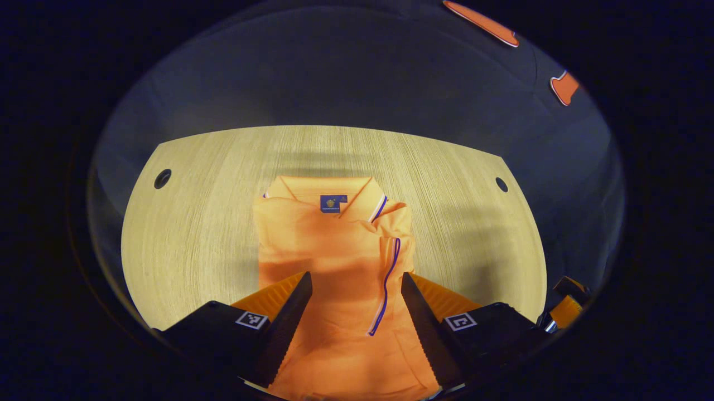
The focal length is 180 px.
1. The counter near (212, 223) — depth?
21 cm.
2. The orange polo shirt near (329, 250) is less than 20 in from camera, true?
yes
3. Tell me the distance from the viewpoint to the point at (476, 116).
That's 31 cm.
